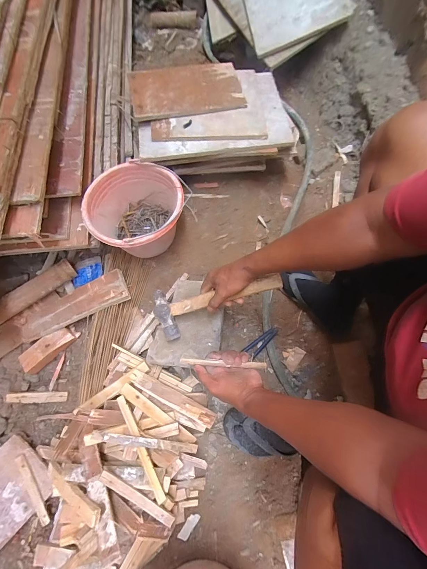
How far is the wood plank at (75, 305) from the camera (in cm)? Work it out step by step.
Edge pixels: (21, 329), (126, 284)
Actual size parallel to the image plane ≈ 31.5 cm
Apparent size = √((126 − 21)² + (329 − 284)²) = 114 px
Focal length ≈ 270 px
Distance from the camera = focal length × actual size / apparent size = 270 × 31.5 / 114 = 74.6 cm
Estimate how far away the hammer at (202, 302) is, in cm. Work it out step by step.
Edge pixels: (154, 306), (281, 287)
Actual size parallel to the image plane ≈ 27.3 cm
Apparent size = √((281 − 154)² + (306 − 287)²) = 128 px
Distance from the camera = focal length × actual size / apparent size = 270 × 27.3 / 128 = 57.6 cm
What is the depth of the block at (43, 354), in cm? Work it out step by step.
Edge pixels: (22, 369), (70, 330)
Actual size parallel to the image plane ≈ 16.8 cm
Apparent size = √((70 − 22)² + (369 − 330)²) = 62 px
Distance from the camera = focal length × actual size / apparent size = 270 × 16.8 / 62 = 73.2 cm
